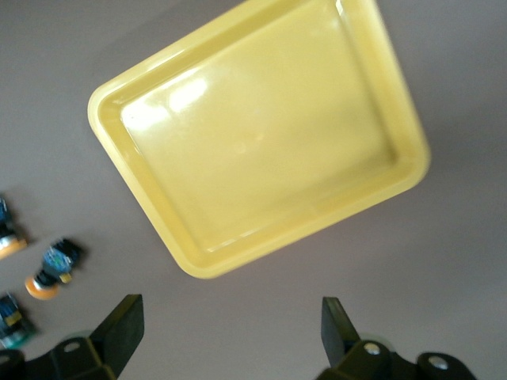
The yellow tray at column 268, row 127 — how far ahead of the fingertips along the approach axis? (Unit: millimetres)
226 millimetres

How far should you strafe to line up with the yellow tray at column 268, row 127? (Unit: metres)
Right by 0.028 metres

